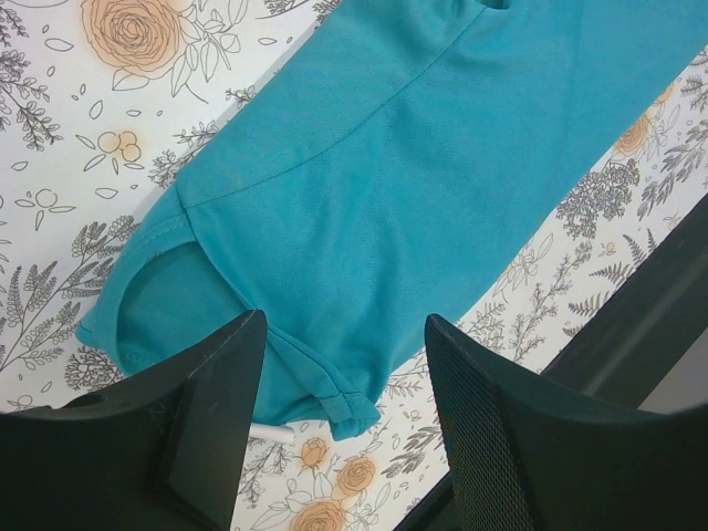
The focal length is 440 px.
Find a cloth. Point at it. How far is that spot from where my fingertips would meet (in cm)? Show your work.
Where the fingertips would meet: at (341, 322), depth ≈ 14.9 cm
Cloth: at (365, 199), depth ≈ 22.3 cm
Forward = object depth − fingertip depth = 22.3 − 14.9 = 7.4 cm
Right of the fingertips ≈ 1.2 cm
Down from the fingertips ≈ -5.4 cm
Distance = √(forward² + right² + down²) = √(7.4² + 1.2² + (-5.4)²) = 9.2 cm
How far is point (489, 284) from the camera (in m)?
0.247
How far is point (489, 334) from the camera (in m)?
0.306
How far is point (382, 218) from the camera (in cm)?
22.6
